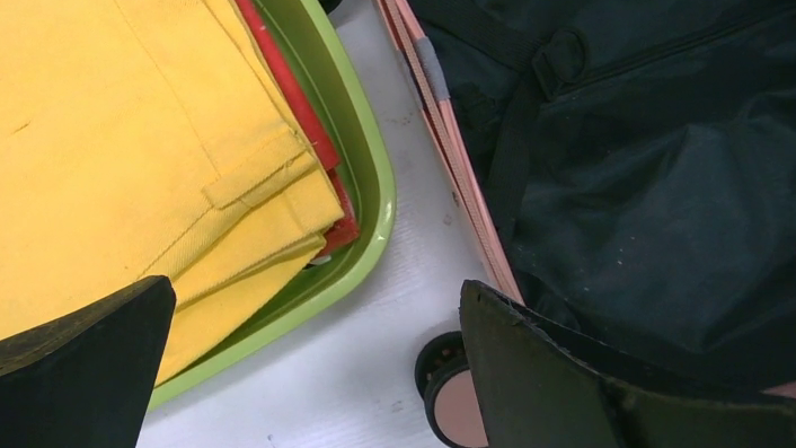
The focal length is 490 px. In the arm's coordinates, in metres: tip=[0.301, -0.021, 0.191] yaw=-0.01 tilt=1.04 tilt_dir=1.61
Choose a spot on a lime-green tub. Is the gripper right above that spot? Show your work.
Lime-green tub: at (369, 182)
Going straight down, the gripper lands at: (341, 296)
Gap right in the picture ~ 0.014 m
Gap up in the picture ~ 0.065 m
Picture right, in the arm's axes = (cos(yaw), sin(yaw)) = (cos(-0.01), sin(-0.01)) = (1.000, -0.010)
Picture up, in the arm's axes = (-sin(yaw), cos(yaw)) = (0.010, 1.000)
Move = gap right * picture right + gap up * picture up = 0.014 * (1.000, -0.010) + 0.065 * (0.010, 1.000) = (0.015, 0.065) m
Target = tip + move = (0.301, -0.021) + (0.015, 0.065) = (0.316, 0.044) m
Distance to move = sqrt(0.015**2 + 0.065**2) = 0.067 m
Lined up (within 0.02 m)? 0.067 >= 0.02, so no
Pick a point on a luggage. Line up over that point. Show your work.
Luggage: at (668, 182)
Going straight down, the gripper lands at: (341, 296)
Gap right in the picture ~ 0.190 m
Gap up in the picture ~ 0.068 m
Picture right, in the arm's axes = (cos(yaw), sin(yaw)) = (cos(-0.01), sin(-0.01)) = (1.000, -0.010)
Picture up, in the arm's axes = (-sin(yaw), cos(yaw)) = (0.010, 1.000)
Move = gap right * picture right + gap up * picture up = 0.190 * (1.000, -0.010) + 0.068 * (0.010, 1.000) = (0.191, 0.066) m
Target = tip + move = (0.301, -0.021) + (0.191, 0.066) = (0.492, 0.045) m
Distance to move = sqrt(0.191**2 + 0.066**2) = 0.202 m
Lined up to begin with (within 0.02 m)? 0.202 >= 0.02, so no
